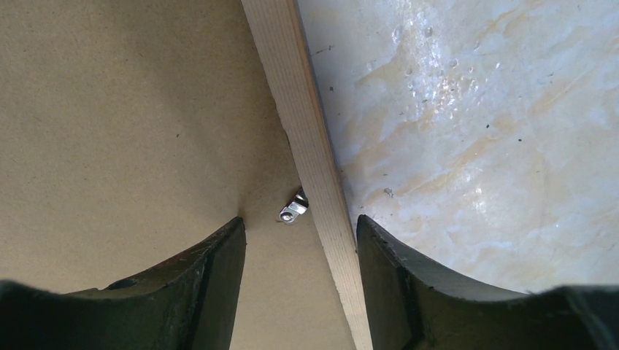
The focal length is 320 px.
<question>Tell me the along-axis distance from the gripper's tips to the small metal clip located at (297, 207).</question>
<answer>about 0.8 cm</answer>
